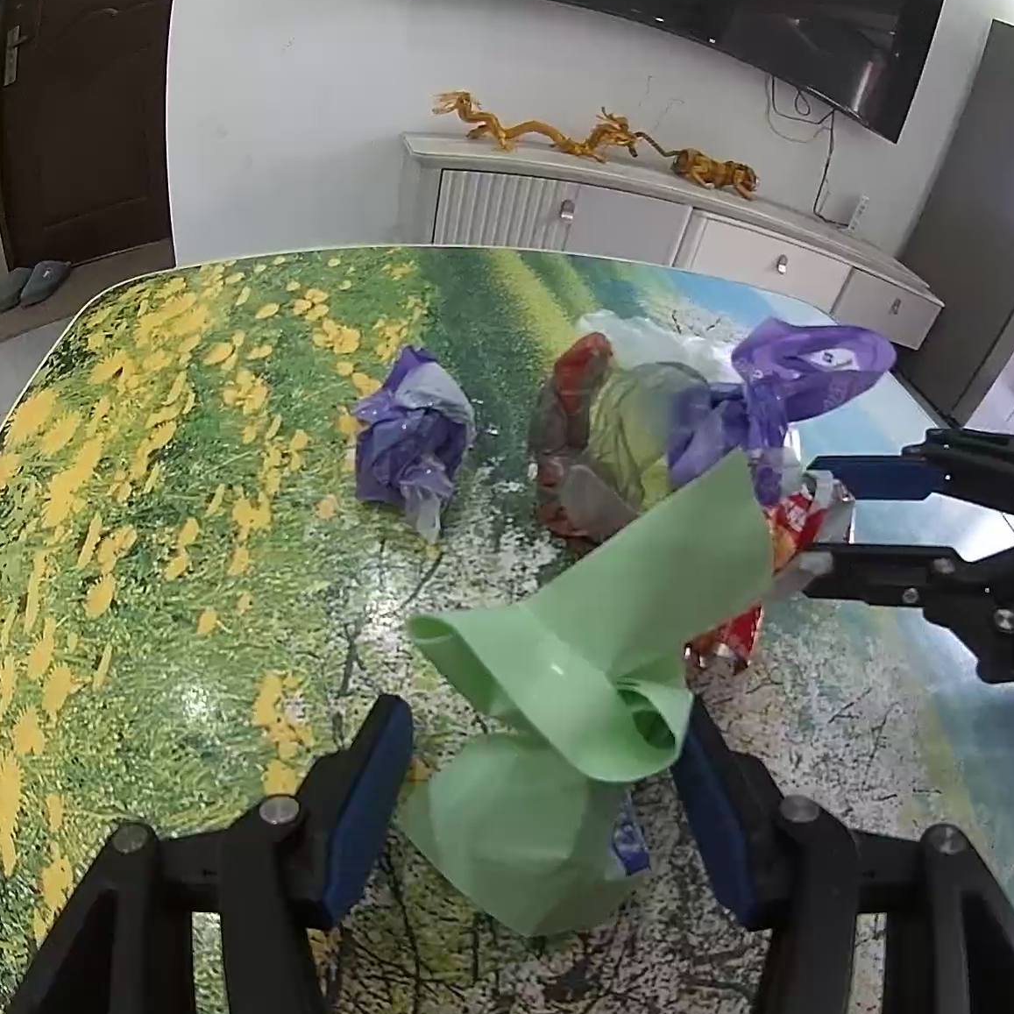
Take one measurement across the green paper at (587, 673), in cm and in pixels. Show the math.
Physical span ≈ 4.7 cm
Opposite edges: (450, 613), (688, 718)
Apparent span = sqrt((688 - 450)^2 + (718 - 613)^2) = 260 px
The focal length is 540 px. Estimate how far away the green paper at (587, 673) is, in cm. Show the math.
Distance from the camera = focal length * physical span / apparent span = 540 * 4.7 / 260 = 9.8 cm
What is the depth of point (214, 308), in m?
0.23
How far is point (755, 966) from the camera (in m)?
0.10
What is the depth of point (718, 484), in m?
0.10
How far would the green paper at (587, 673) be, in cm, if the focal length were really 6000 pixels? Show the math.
Distance from the camera = focal length * physical span / apparent span = 6000 * 4.7 / 260 = 108.5 cm
